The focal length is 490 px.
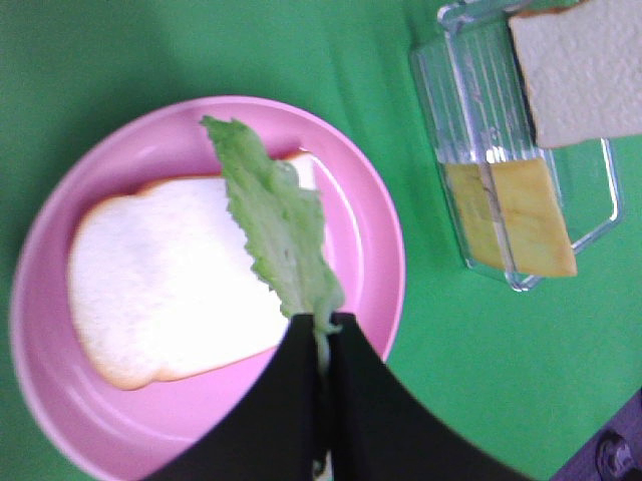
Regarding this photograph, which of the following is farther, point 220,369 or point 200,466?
point 220,369

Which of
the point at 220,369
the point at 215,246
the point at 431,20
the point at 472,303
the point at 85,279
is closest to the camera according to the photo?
the point at 85,279

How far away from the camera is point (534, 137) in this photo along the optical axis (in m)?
0.405

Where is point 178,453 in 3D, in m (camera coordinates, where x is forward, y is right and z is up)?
(0.263, -0.074, -0.124)

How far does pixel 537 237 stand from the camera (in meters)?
0.310

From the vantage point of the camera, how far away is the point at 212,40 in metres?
0.276

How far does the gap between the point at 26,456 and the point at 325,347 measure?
0.219 metres

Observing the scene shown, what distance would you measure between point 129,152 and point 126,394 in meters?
0.123

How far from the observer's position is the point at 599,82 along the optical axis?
34.6 cm

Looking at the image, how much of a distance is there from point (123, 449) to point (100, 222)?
0.366 feet

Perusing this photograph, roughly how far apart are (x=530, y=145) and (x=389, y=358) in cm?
20.7

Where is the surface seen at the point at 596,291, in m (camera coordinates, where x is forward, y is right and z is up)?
(0.469, 0.260, -0.068)

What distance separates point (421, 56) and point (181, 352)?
0.241m

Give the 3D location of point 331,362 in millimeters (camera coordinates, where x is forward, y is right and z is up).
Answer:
(98, 2, -28)

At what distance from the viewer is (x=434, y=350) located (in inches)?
14.64

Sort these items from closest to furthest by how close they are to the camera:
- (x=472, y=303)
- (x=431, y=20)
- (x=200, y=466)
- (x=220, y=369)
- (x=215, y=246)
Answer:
(x=200, y=466)
(x=215, y=246)
(x=220, y=369)
(x=431, y=20)
(x=472, y=303)

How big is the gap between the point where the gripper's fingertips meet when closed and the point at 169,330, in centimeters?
14.6

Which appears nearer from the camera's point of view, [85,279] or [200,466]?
[200,466]

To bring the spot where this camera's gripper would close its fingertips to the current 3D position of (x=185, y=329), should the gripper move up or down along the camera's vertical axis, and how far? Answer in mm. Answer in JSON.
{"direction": "down", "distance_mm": 24}

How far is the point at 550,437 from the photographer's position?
0.448 metres

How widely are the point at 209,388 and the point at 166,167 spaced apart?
12.5 centimetres

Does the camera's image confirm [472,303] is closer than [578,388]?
Yes

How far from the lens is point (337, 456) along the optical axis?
9.0 centimetres

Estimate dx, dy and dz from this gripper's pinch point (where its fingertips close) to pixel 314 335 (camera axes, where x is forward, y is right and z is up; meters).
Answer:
(-0.017, -0.001, 0.007)

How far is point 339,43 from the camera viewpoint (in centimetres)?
31.6

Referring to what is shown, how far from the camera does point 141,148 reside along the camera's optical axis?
245 millimetres

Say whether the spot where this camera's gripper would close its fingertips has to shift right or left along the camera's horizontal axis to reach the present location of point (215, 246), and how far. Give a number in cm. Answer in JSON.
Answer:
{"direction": "left", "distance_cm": 5.3}
